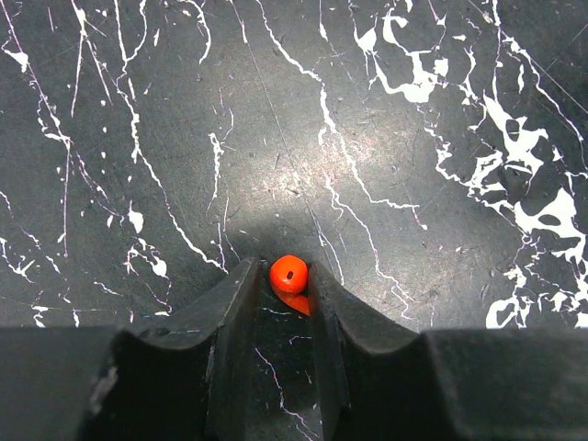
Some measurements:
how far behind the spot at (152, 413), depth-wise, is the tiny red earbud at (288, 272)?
10.0 cm
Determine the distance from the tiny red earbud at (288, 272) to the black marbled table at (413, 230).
5.7 cm
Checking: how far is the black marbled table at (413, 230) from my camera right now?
15.4 cm
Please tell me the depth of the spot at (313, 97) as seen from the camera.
15.3 cm
